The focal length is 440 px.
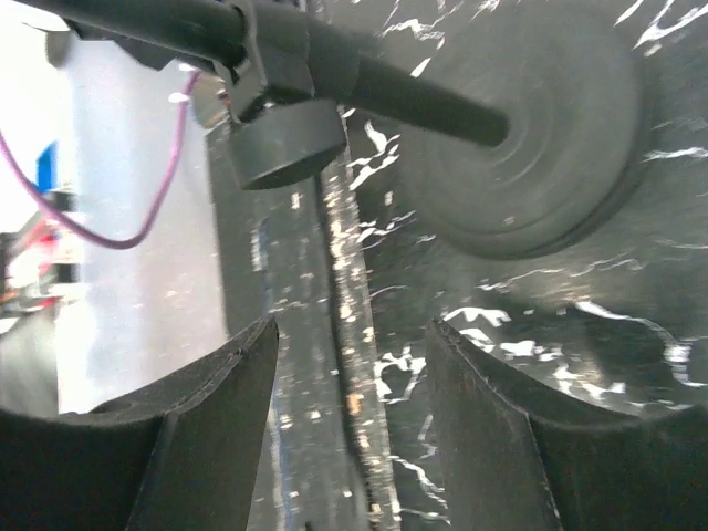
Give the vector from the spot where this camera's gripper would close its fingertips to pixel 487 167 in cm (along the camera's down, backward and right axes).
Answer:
(-6.7, -4.9, 6.2)

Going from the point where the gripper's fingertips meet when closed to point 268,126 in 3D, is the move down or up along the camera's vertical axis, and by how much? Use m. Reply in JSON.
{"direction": "up", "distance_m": 0.051}

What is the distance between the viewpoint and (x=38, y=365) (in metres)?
0.791

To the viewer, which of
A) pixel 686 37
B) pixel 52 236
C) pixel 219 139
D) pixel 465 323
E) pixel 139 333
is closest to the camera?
pixel 686 37

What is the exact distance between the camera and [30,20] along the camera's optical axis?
26.7cm

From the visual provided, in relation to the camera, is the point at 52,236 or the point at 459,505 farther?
the point at 52,236

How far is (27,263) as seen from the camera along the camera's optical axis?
75.7 cm

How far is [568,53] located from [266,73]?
0.521ft

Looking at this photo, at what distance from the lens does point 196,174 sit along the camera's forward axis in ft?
1.321

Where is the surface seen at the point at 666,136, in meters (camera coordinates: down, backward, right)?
(-0.052, -0.167, 0.121)

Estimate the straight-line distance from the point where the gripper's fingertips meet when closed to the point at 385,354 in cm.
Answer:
11.1

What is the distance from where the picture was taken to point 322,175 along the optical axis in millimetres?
300

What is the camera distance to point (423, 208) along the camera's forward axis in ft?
0.731

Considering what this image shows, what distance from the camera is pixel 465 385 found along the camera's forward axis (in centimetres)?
9.5

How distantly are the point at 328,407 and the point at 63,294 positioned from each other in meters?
0.544

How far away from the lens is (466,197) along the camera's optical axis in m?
0.206

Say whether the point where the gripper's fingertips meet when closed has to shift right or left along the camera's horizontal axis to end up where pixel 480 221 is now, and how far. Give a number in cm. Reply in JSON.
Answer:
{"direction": "right", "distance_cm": 6.1}

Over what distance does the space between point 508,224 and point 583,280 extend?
4.0 centimetres

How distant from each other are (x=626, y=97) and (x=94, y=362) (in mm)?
639

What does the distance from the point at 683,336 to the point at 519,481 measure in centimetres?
13.9

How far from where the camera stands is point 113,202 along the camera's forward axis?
538 mm

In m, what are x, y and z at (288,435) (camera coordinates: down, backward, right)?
(0.119, -0.313, -0.048)

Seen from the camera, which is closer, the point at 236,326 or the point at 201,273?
the point at 236,326

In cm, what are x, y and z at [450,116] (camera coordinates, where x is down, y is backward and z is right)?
(-5.7, -16.0, 3.6)

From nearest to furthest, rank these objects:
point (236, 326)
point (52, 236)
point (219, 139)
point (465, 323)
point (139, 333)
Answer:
point (465, 323)
point (236, 326)
point (219, 139)
point (139, 333)
point (52, 236)

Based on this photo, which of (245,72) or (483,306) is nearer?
(245,72)

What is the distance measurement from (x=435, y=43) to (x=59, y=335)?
0.786 metres
